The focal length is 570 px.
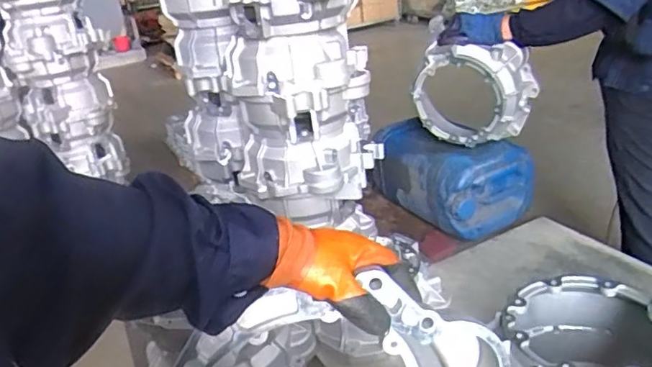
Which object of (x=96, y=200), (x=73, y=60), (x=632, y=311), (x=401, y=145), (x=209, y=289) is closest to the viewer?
(x=96, y=200)

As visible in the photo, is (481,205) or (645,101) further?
(481,205)

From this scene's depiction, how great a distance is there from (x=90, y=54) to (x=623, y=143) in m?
1.87

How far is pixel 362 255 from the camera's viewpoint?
52.1cm

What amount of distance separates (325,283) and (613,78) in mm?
1157

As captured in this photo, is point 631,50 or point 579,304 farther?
point 631,50

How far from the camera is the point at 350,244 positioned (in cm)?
51.9

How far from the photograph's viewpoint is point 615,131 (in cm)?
140.2

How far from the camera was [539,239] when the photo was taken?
1509 millimetres

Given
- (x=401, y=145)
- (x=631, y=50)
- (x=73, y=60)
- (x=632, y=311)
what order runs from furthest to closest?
(x=73, y=60)
(x=401, y=145)
(x=631, y=50)
(x=632, y=311)

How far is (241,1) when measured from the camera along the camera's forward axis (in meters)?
1.25

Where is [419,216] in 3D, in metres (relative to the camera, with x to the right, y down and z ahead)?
(0.288, 0.103, 1.735)

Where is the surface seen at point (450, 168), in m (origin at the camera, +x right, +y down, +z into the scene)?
(0.340, -0.042, 1.539)

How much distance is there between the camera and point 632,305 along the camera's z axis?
938mm

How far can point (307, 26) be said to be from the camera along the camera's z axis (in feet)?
4.24

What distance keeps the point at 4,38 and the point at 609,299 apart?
7.057 ft

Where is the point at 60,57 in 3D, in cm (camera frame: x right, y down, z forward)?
(-99.1, -47.2, 211.3)

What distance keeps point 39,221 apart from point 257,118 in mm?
1079

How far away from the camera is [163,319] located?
0.96 m

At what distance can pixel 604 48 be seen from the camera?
1.37 meters

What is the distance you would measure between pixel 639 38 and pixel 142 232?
1231 mm

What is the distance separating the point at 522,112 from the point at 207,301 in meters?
1.24

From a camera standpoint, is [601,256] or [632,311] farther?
[601,256]
